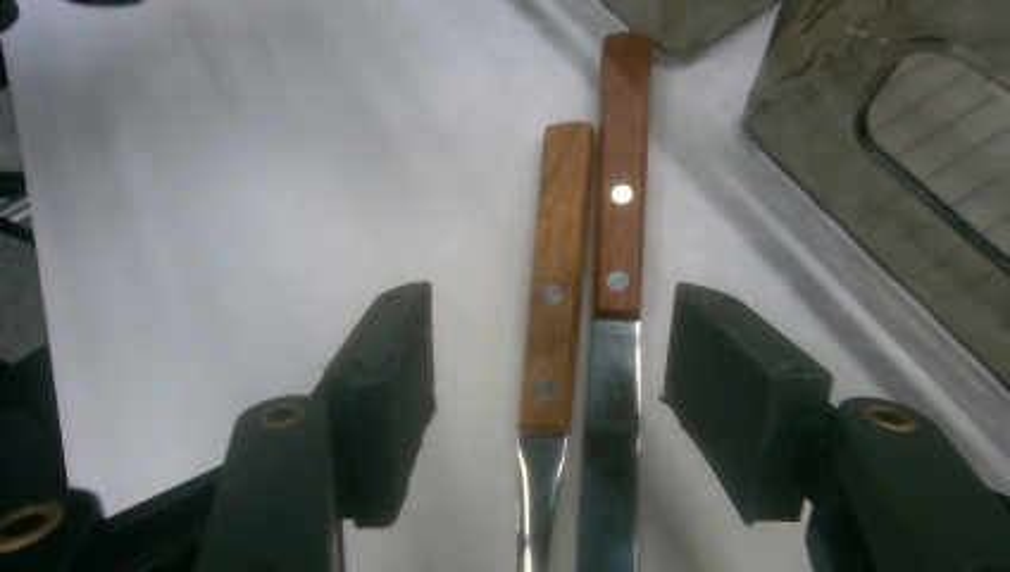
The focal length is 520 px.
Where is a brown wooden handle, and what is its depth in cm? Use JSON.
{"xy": [625, 72], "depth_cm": 16.6}
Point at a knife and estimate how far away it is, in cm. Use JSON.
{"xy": [565, 163], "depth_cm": 16.1}
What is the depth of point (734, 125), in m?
0.169
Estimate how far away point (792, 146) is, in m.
0.148
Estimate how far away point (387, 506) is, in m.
0.073
